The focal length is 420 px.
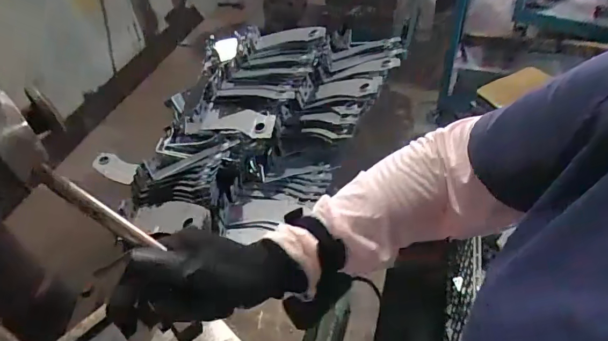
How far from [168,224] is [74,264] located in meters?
0.169

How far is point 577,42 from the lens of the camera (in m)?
1.972

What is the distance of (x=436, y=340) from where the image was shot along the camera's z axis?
611 millimetres

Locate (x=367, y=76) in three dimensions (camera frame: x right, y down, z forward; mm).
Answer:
(132, -196, 880)

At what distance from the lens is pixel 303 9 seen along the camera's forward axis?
124.0 centimetres

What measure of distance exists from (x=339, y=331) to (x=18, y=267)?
17.73 inches

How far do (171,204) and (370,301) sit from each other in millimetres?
394

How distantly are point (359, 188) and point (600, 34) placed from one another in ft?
7.385

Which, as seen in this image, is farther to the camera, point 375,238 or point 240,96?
point 240,96

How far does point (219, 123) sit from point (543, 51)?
1.821 meters

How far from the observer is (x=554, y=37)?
79.92 inches

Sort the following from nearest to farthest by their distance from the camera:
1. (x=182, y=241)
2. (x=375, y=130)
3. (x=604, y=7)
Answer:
(x=182, y=241) → (x=375, y=130) → (x=604, y=7)

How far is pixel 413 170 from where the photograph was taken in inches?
15.87

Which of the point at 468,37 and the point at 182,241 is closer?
the point at 182,241

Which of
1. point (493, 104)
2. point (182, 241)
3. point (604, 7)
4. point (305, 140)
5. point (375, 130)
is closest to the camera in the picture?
point (182, 241)

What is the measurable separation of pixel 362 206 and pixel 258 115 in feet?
1.714

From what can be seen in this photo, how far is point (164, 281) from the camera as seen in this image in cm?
31.8

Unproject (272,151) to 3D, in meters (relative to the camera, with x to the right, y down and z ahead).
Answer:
(-0.067, -0.040, 0.876)

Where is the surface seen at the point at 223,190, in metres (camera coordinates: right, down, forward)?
(-0.158, 0.040, 0.830)

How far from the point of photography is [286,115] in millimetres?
880

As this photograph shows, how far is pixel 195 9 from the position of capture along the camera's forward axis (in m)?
1.988

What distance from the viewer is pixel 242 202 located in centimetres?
83.9
